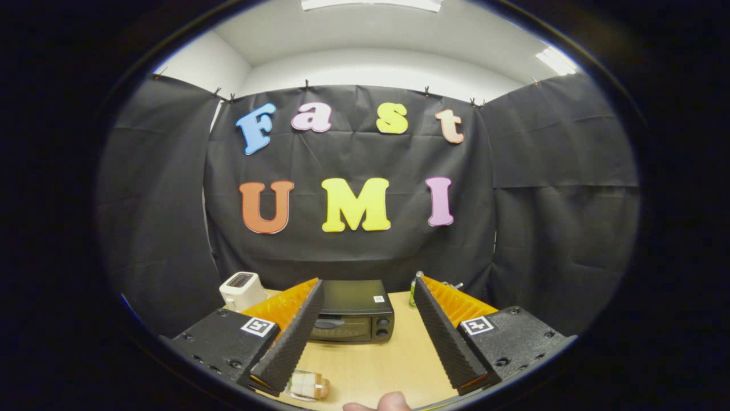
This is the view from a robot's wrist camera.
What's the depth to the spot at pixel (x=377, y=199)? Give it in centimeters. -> Around 95.4 centimeters.
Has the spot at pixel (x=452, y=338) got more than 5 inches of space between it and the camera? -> No.
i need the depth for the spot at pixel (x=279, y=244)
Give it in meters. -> About 0.861 meters.
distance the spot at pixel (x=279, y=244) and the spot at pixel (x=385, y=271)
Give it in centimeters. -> About 57.9 centimeters apart.
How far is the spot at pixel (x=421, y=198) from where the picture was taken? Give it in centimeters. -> 97.4 centimeters, roughly.
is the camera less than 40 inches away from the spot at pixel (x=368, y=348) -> Yes.
